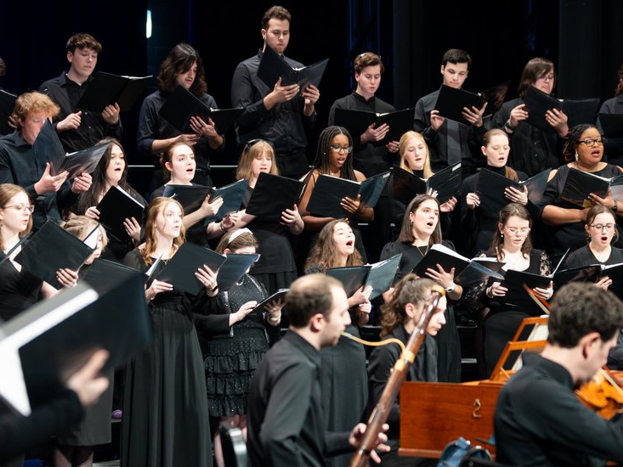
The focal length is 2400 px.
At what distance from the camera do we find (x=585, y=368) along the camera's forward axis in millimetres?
6504

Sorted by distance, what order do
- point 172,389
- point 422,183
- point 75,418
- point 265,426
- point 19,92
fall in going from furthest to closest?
point 19,92, point 422,183, point 172,389, point 265,426, point 75,418

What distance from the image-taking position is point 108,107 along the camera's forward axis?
14302 mm

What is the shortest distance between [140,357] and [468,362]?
3.55m

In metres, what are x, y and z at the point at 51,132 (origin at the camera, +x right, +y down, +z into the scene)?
(-1.41, -0.55, 13.07)

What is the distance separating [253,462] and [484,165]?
8.30 m

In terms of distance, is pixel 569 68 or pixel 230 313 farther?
pixel 569 68

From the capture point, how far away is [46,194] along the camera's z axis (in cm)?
1293

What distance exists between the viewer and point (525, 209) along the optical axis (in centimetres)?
1405

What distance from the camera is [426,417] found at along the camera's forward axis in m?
8.86

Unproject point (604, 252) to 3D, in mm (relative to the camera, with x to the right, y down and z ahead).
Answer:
(1665, 108, 13602)

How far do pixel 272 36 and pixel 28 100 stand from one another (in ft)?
8.38

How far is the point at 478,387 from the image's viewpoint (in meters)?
8.70

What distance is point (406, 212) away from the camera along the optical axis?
45.1ft

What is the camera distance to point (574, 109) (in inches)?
609

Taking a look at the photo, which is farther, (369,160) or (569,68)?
(569,68)

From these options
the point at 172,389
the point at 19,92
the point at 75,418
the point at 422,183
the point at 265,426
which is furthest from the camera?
the point at 19,92

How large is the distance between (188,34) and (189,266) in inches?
445

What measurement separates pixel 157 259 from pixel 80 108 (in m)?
2.06

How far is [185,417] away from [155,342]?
41cm

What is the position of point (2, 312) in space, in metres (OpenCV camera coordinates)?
(-1.43, 0.37, 11.14)

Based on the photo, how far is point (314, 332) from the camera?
773 cm
